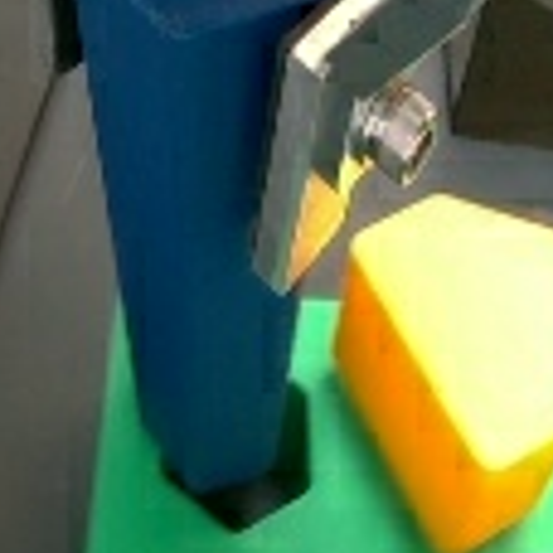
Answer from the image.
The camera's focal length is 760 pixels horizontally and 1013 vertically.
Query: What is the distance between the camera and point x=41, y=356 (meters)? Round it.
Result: 0.31 m
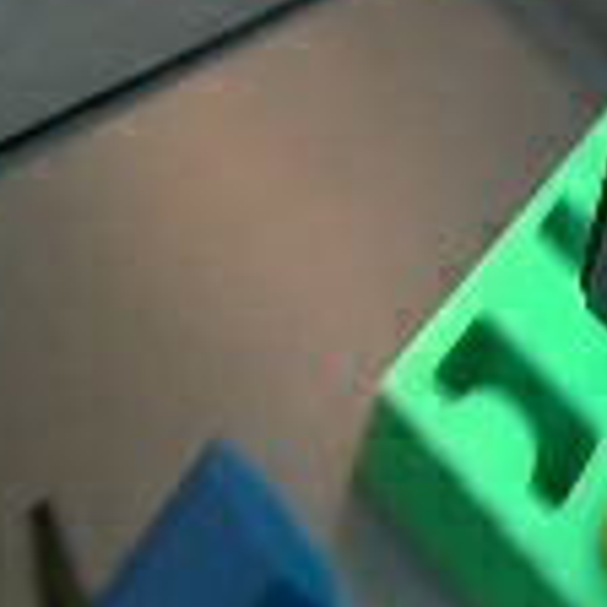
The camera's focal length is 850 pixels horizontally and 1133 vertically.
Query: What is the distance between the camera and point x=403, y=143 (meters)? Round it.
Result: 0.47 m
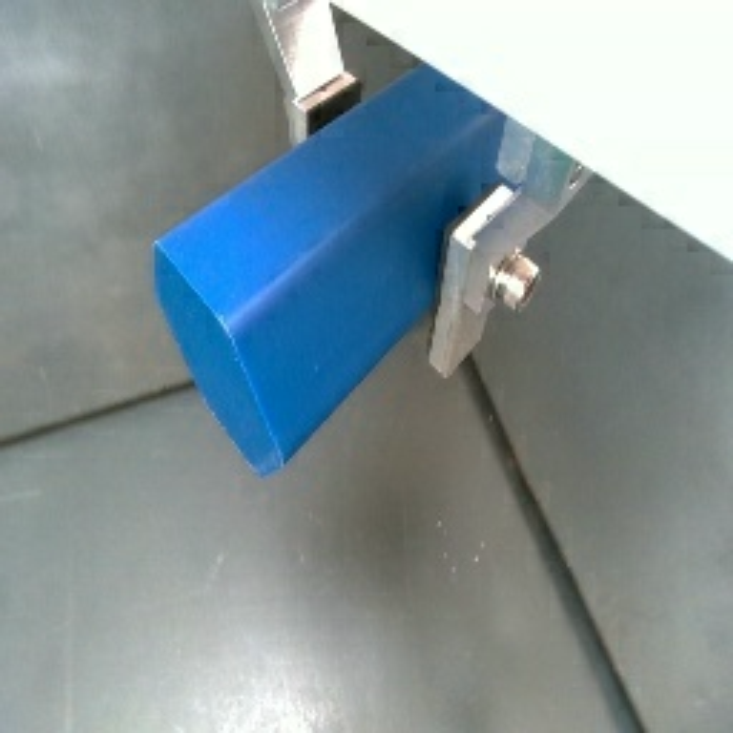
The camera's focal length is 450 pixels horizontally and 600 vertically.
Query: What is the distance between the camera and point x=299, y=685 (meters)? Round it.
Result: 0.21 m
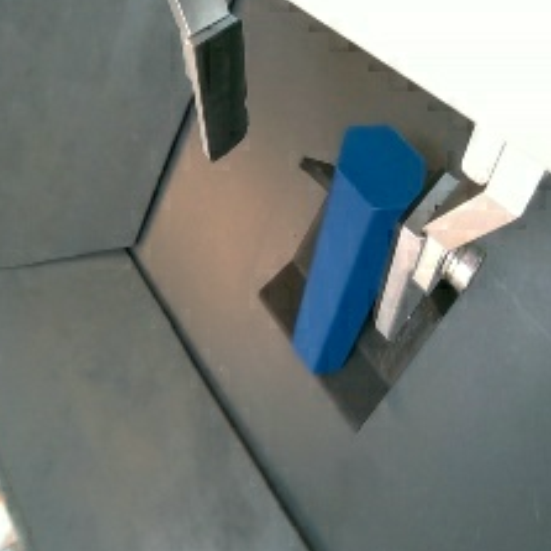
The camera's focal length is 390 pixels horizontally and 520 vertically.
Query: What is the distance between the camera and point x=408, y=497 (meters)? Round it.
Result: 0.32 m
